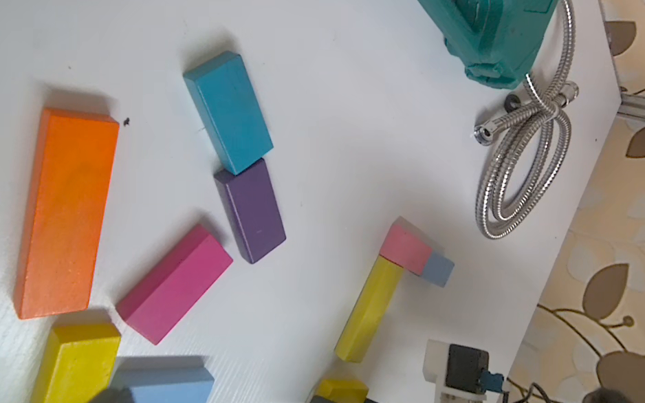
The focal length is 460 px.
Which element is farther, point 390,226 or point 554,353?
point 554,353

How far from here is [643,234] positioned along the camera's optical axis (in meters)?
0.77

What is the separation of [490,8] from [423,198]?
173 mm

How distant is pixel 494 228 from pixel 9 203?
475mm

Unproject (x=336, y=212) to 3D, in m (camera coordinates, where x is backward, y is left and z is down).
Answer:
(-0.362, -0.013, 0.007)

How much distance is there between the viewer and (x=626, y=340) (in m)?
0.75

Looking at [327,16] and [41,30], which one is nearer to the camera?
[41,30]

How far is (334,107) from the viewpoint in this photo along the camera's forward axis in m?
0.32

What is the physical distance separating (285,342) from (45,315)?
180 millimetres

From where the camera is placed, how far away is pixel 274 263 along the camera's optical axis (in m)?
0.34

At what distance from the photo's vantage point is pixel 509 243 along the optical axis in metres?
0.62

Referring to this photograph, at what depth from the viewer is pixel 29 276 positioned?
22.2cm

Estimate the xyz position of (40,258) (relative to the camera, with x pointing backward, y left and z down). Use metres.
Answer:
(-0.221, 0.125, 0.022)

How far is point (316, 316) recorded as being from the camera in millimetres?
387

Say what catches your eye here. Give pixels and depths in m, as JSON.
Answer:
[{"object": "pink block", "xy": [405, 245], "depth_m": 0.418}]

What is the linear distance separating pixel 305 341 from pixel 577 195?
1.926ft

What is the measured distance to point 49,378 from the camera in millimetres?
246

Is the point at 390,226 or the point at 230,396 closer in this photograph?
the point at 230,396
